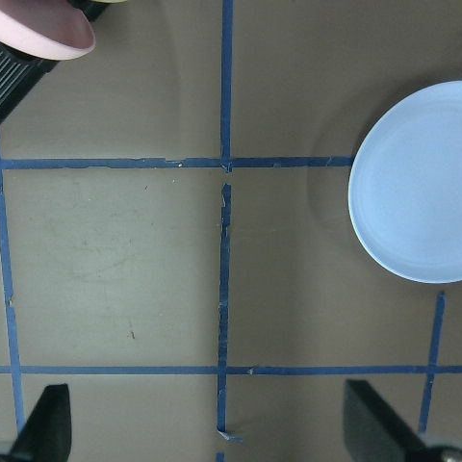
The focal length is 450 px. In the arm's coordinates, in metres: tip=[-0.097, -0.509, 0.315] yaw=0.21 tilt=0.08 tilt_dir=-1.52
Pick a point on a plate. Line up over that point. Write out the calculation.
Plate: at (412, 170)
Where the gripper would land: (185, 227)
Error right in the image ~ 0.234 m
Error up in the image ~ 0.056 m
Image right, in the arm's axes = (cos(yaw), sin(yaw)) = (cos(0.21), sin(0.21)) = (0.978, 0.208)
Image up, in the arm's axes = (-sin(yaw), cos(yaw)) = (-0.208, 0.978)
Move = error right * image right + error up * image up = 0.234 * (0.978, 0.208) + 0.056 * (-0.208, 0.978) = (0.217, 0.103) m
Goal = tip + move = (-0.097, -0.509) + (0.217, 0.103) = (0.120, -0.406) m
Length of the move = sqrt(0.217**2 + 0.103**2) = 0.240 m
Lined up before the move (within 0.02 m)? 0.240 >= 0.02, so no
